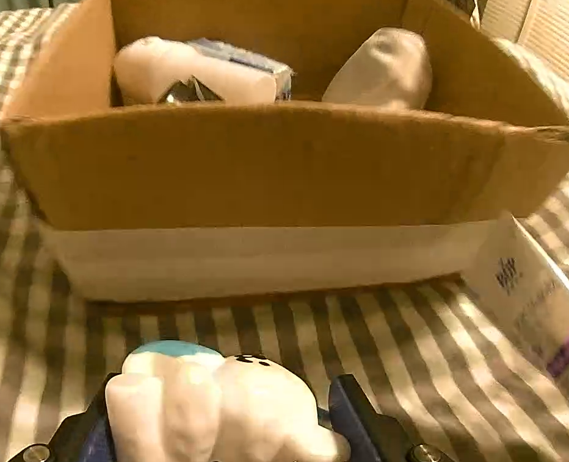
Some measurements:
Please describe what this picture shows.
An open cardboard box holding several items rests on a checked cloth, with a pale, rounded object between the gripper's fingers in the foreground.

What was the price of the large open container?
The photo cannot show that.

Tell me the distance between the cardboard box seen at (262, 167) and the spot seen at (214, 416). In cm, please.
6.5 centimeters.

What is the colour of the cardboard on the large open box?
Brown.

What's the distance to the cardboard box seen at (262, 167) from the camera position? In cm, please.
9.7 centimeters.

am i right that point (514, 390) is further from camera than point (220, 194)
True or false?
True.

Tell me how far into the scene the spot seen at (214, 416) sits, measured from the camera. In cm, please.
8.5 centimeters.

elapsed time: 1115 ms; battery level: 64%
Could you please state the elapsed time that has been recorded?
The recorded elapsed time is 1115 ms.

